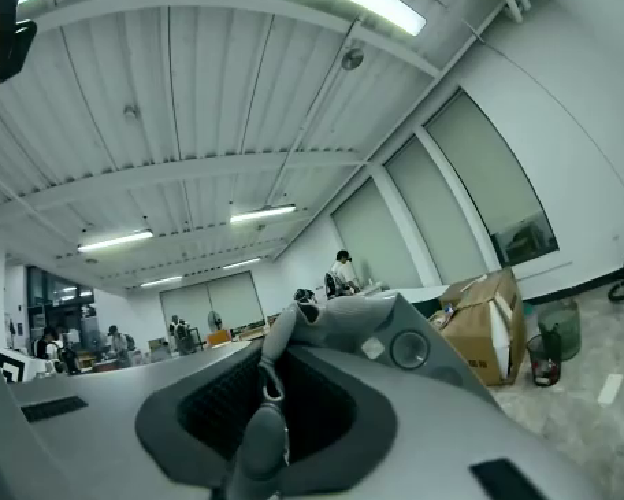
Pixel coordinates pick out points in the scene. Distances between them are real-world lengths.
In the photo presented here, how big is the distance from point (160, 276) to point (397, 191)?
5.552 meters

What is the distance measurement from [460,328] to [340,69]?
95.16 inches

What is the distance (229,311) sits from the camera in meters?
5.309

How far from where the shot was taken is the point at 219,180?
2.512 meters

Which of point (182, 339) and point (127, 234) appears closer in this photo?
point (127, 234)

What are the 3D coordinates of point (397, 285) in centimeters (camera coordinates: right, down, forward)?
(152.5, 63.5, 364.3)

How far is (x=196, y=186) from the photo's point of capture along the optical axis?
2415mm

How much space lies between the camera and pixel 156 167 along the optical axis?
1.752 metres

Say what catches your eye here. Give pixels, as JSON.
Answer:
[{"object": "bath mat", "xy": [370, 319]}]

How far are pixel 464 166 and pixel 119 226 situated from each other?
4944 mm

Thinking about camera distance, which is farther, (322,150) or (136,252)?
(136,252)

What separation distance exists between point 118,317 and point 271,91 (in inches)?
250.90

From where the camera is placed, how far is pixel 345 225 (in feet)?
14.625

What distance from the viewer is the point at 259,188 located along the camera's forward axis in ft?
10.210

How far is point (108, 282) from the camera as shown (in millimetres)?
3713

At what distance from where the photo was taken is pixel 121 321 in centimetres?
404.1

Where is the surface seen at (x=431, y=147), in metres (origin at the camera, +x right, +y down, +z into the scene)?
(1.659, -1.341, 2.491)

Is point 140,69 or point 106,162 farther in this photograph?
point 106,162
